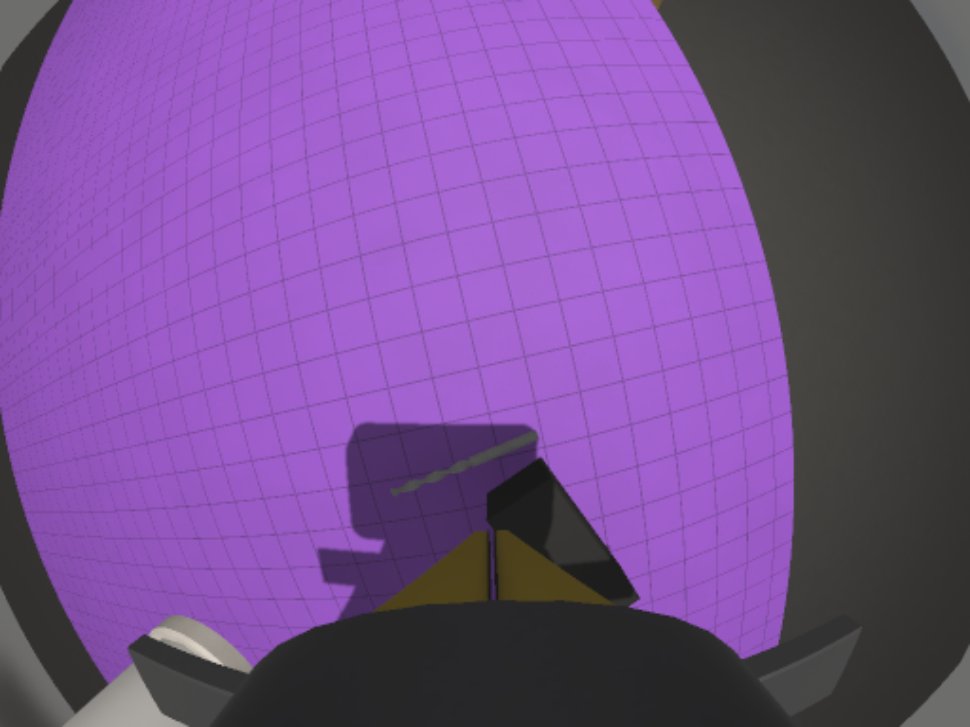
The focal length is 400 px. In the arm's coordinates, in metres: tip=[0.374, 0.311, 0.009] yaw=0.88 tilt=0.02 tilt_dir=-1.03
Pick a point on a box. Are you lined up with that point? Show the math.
Box: pixel (557, 531)
Spot straight below the gripper: (491, 484)
Error right in the image ≈ 0.023 m
Error up in the image ≈ -0.009 m
Image right, in the arm's axes = (cos(yaw), sin(yaw)) = (cos(0.88), sin(0.88)) = (0.637, 0.771)
Image up, in the arm's axes = (-sin(yaw), cos(yaw)) = (-0.771, 0.637)
Move = error right × image right + error up × image up = 0.023 × (0.637, 0.771) + (-0.009) × (-0.771, 0.637) = (0.022, 0.012) m
New position = tip + move = (0.374, 0.311) + (0.022, 0.012) = (0.396, 0.323) m
Length of the move = √(0.022² + 0.012²) = 0.025 m
Lined up (within 0.02 m)? 0.025 ≥ 0.02, so no
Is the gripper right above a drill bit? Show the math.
Drill bit: pixel (470, 461)
Spot straight below the gripper: (491, 484)
Error right in the image ≈ -0.008 m
Error up in the image ≈ 0.011 m
Image right, in the arm's axes = (cos(yaw), sin(yaw)) = (cos(0.88), sin(0.88)) = (0.637, 0.771)
Image up, in the arm's axes = (-sin(yaw), cos(yaw)) = (-0.771, 0.637)
Move = error right × image right + error up × image up = -0.008 × (0.637, 0.771) + 0.011 × (-0.771, 0.637) = (-0.014, 0.001) m
New position = tip + move = (0.374, 0.311) + (-0.014, 0.001) = (0.360, 0.312) m
Length of the move = √((-0.014)² + 0.001²) = 0.014 m
Lined up (within 0.02 m)? 0.014 < 0.02, so yes
